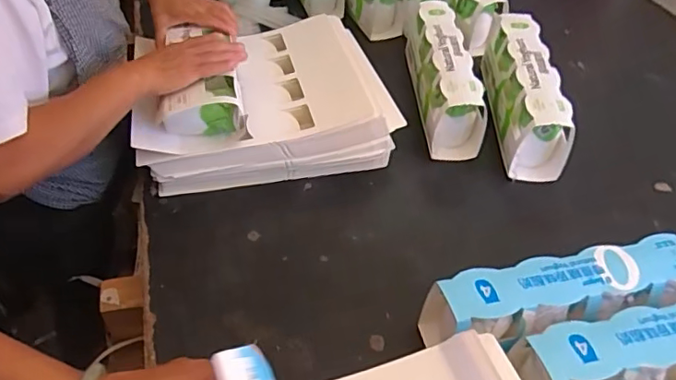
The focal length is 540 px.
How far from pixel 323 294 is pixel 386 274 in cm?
7.8

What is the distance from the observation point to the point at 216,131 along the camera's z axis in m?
0.677

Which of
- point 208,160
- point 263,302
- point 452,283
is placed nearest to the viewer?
point 452,283

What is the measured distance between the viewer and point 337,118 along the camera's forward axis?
704mm

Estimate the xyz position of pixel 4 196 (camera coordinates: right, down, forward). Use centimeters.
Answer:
(-33.9, 0.7, 50.6)

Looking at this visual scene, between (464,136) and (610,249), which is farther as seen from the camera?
(464,136)

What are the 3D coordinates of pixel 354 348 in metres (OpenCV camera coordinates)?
(0.015, 0.167, 0.579)

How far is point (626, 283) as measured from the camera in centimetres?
54.2

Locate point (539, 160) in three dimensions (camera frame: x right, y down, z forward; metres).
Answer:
(0.262, -0.039, 0.759)

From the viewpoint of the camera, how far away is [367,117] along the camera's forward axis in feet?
2.256

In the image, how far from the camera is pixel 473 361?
1.406ft

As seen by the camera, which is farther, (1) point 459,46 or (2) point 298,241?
(1) point 459,46

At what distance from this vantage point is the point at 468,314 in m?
0.508

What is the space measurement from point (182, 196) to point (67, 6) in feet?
0.897

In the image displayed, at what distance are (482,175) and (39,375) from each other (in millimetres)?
607

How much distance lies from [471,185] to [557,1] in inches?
21.46

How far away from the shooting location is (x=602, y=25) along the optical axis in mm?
1024

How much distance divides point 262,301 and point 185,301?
88 mm

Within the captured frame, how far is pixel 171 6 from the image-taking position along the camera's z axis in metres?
0.752

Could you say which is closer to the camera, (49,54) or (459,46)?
(49,54)

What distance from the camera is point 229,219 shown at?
0.683m

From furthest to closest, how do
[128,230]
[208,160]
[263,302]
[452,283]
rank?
[128,230], [208,160], [263,302], [452,283]

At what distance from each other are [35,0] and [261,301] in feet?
1.332
